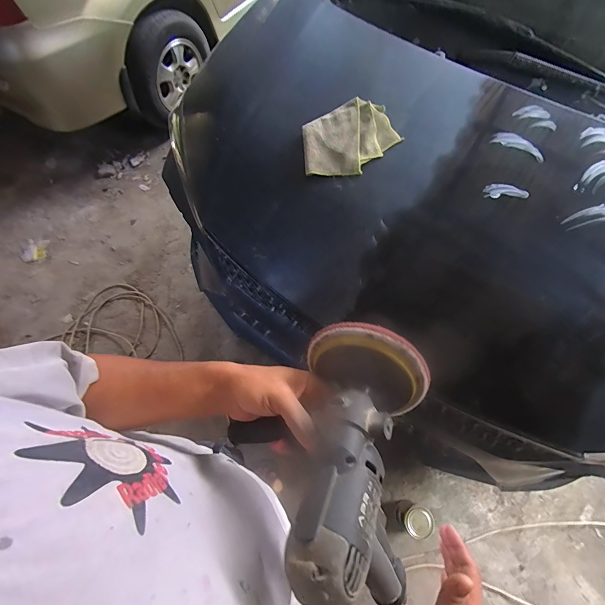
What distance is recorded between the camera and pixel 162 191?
1846mm

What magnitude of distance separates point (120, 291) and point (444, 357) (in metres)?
1.539

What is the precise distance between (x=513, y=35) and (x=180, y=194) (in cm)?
100.9

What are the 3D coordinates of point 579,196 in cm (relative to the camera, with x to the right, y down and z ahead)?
(54.8, -21.0, 65.4)

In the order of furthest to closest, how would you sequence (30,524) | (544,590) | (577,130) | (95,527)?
(544,590) > (577,130) > (95,527) > (30,524)

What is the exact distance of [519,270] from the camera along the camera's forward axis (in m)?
0.653

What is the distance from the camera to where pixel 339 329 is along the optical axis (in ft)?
1.150

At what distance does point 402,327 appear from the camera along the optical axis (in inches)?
28.05

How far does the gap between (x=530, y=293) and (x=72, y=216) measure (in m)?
2.087

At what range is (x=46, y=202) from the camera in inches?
74.41

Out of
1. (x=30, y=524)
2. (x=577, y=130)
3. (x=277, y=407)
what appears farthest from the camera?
(x=577, y=130)

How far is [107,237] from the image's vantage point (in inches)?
67.78

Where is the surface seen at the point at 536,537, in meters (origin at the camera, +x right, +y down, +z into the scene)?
(0.888, 0.890, 1.251)

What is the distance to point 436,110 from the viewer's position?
72.9cm

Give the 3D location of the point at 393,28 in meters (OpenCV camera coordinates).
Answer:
(0.249, -0.748, 0.900)

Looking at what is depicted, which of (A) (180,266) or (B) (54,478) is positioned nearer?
(B) (54,478)

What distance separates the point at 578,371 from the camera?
0.639 meters

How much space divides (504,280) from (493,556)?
1199 mm

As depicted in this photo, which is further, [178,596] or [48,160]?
[48,160]

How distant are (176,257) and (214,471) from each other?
147.8 centimetres

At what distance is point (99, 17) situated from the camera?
53.57 inches

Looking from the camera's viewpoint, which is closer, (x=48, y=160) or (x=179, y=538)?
(x=179, y=538)

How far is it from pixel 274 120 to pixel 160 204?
1.179 metres
